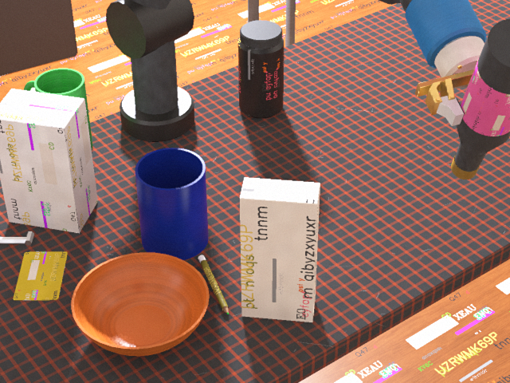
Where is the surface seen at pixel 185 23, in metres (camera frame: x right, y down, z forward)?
(-0.096, -0.230, 1.397)

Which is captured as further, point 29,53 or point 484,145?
point 29,53

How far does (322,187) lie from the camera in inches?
54.50

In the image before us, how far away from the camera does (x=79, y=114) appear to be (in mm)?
1250

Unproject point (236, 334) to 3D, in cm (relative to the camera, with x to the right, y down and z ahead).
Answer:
(-2.1, 16.4, 117.0)

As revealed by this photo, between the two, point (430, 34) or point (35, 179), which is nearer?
point (430, 34)

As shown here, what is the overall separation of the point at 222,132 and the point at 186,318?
389mm

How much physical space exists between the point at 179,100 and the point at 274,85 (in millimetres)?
140

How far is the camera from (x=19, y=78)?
2956 mm

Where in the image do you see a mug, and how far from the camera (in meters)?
(172, 209), 1.217 meters

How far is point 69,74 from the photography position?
141.7 cm

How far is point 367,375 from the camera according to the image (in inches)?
81.26

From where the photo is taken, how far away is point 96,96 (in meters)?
2.878

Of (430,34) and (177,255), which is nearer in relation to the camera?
(430,34)

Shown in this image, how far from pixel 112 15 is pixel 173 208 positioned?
0.321 metres

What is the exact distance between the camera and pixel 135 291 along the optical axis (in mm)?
1211

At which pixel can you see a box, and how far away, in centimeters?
(279, 248), 111.9 centimeters

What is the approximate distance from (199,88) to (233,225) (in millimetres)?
334

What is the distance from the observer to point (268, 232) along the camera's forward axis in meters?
1.107
